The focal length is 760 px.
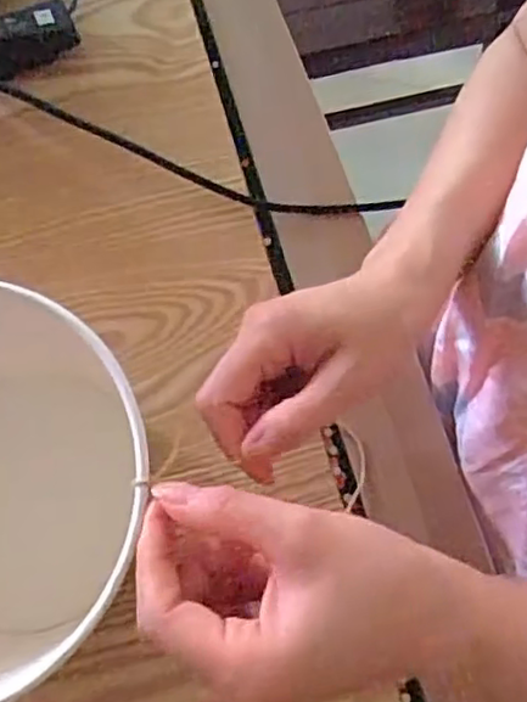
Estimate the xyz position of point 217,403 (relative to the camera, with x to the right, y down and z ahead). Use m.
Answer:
(-0.019, 0.020, 0.317)

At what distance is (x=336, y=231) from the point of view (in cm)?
47.7

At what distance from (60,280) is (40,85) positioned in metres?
0.13

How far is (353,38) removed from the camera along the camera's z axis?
930 mm

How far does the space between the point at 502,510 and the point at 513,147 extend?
20.0 centimetres

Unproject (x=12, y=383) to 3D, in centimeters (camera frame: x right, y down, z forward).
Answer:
(-13.8, 1.6, 42.4)

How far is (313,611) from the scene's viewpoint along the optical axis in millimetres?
264

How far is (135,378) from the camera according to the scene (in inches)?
17.29

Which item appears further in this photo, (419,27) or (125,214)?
(419,27)

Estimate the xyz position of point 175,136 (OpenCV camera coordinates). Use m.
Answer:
(-0.057, -0.140, 0.480)

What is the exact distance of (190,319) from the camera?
451 mm

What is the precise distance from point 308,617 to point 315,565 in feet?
0.05

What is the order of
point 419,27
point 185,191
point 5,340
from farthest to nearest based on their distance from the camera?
point 419,27, point 185,191, point 5,340

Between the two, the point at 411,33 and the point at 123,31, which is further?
the point at 411,33

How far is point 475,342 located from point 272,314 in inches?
5.67

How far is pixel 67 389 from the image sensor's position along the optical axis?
43.6 cm

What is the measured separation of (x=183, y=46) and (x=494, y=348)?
0.923 feet

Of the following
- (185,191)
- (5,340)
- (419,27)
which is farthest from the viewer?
(419,27)

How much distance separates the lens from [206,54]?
48.3 cm

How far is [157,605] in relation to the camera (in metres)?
0.27

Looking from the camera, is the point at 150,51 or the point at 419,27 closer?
the point at 150,51

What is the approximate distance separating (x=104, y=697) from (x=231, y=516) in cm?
18.4

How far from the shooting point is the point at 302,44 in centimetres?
91.4
